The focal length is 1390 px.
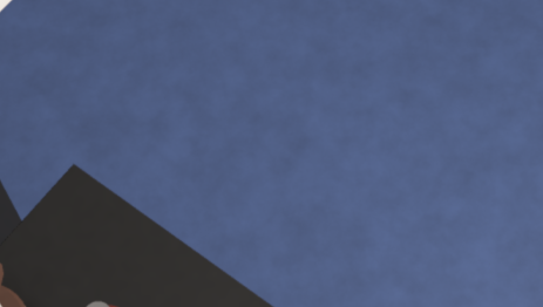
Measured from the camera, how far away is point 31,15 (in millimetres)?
2820

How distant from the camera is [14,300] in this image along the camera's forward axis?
159.5cm

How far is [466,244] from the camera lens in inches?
100.11

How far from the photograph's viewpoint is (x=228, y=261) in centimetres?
255.2
